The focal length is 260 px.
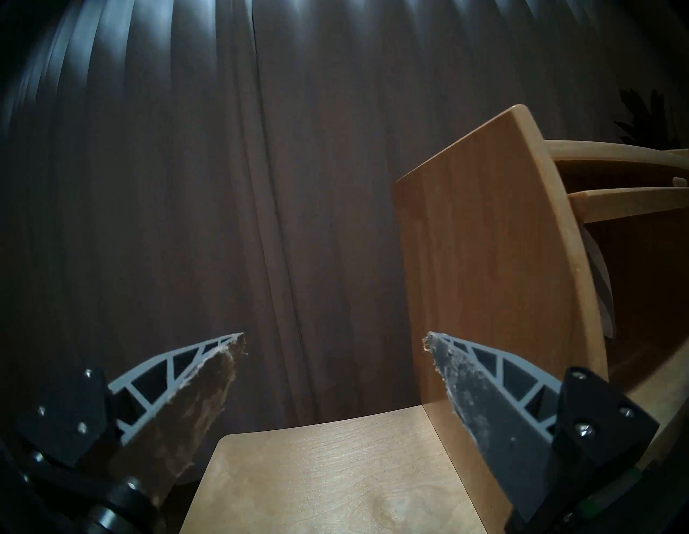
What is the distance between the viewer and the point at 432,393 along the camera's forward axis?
378 millimetres

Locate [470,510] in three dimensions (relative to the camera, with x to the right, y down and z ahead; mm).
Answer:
(149, 281, 240)

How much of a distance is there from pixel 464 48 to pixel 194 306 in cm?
148.0

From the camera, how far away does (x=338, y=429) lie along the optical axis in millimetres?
424

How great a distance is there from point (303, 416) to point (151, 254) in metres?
0.868

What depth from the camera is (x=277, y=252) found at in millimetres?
945

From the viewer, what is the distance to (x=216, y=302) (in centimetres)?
95.4

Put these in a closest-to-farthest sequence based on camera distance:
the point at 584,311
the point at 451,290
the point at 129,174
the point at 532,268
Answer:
1. the point at 584,311
2. the point at 532,268
3. the point at 451,290
4. the point at 129,174

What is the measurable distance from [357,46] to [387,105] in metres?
0.264

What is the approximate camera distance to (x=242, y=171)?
2.971ft

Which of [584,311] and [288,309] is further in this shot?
[288,309]

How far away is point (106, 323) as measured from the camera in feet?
3.057

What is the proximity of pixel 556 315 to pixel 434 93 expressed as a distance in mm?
1091

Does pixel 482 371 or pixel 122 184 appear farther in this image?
pixel 122 184

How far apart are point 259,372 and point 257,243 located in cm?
49.8

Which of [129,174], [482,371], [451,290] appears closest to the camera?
[482,371]

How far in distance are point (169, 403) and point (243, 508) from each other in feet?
1.204

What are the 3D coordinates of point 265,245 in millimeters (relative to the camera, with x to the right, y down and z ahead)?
(-274, -74, 939)

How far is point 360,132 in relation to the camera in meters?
0.942

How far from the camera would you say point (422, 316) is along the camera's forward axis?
0.379m

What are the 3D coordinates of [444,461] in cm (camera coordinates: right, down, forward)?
(14.1, 26.9, 32.0)

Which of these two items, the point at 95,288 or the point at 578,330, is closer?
the point at 578,330

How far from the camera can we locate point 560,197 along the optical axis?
0.401 ft
